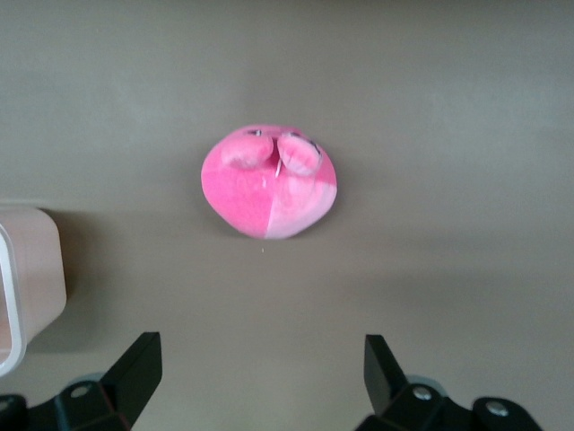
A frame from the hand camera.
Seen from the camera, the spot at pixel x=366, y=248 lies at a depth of 57 cm.
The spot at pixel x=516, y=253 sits 58 cm from the camera.
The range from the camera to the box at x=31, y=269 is 48 cm.
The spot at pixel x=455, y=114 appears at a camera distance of 54 cm.
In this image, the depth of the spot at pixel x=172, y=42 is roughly 52 cm.
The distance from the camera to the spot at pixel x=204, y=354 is 60 cm.
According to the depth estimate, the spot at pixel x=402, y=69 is 53 cm from the camera.
